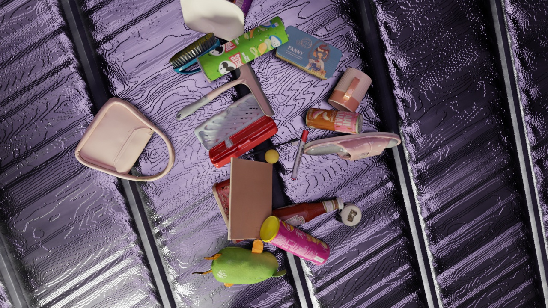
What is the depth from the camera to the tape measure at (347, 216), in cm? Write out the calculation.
Opposite edges: (338, 210), (360, 221)
Physical span across the line of sight ≈ 7.0 cm
Apparent span = √((360 - 338)² + (221 - 210)²) = 25 px
Focal length ≈ 390 px
Depth = focal length × physical span / apparent span = 390 × 7.0 / 25 = 109.2 cm
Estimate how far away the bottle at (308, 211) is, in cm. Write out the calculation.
Opposite edges: (272, 215), (342, 199)
Physical span across the line of sight ≈ 20.3 cm
Apparent span = √((342 - 272)² + (215 - 199)²) = 72 px
Depth = focal length × physical span / apparent span = 390 × 20.3 / 72 = 110.0 cm
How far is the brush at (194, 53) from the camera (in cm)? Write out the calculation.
Opposite edges: (174, 70), (219, 41)
Physical span across the line of sight ≈ 14.3 cm
Apparent span = √((219 - 174)² + (70 - 41)²) = 54 px
Depth = focal length × physical span / apparent span = 390 × 14.3 / 54 = 103.3 cm
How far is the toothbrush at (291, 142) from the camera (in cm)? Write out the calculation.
Opposite edges: (242, 157), (299, 139)
Physical span across the line of sight ≈ 16.3 cm
Apparent span = √((299 - 242)² + (157 - 139)²) = 60 px
Depth = focal length × physical span / apparent span = 390 × 16.3 / 60 = 106.0 cm
